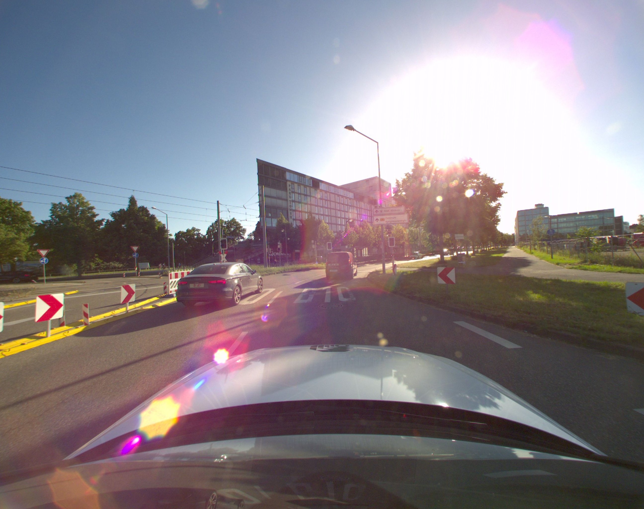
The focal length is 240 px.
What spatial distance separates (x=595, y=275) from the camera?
11.7 meters

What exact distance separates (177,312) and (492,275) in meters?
14.8

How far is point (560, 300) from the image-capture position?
6.24m

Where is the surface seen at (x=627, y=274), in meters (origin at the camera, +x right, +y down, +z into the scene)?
(13.88, 0.98, 11.12)

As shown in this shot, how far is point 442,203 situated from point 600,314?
19569mm

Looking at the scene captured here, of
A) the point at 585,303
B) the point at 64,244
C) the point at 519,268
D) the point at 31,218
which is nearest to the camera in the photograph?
the point at 585,303

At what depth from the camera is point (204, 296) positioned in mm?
6704

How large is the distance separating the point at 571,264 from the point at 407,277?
14051mm

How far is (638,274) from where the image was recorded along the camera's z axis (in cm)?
1107

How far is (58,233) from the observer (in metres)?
35.0

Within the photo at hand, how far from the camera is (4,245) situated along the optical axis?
34.9 meters

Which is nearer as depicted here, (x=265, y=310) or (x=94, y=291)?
(x=265, y=310)

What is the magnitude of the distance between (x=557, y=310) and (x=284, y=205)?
72931mm

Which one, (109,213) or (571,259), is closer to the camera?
(571,259)

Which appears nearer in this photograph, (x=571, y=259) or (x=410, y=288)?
(x=410, y=288)

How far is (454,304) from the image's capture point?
21.3 feet

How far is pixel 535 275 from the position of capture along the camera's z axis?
13.0m

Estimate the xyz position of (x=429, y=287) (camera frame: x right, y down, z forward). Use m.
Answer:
(3.70, 1.22, 8.61)

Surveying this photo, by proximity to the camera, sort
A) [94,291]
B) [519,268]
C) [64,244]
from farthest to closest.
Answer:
[64,244] > [519,268] > [94,291]

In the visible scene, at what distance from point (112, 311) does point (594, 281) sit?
56.6ft

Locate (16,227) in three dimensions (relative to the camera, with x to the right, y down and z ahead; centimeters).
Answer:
(-6290, -510, 4881)

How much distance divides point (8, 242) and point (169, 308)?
52473 mm

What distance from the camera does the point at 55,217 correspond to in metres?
36.3
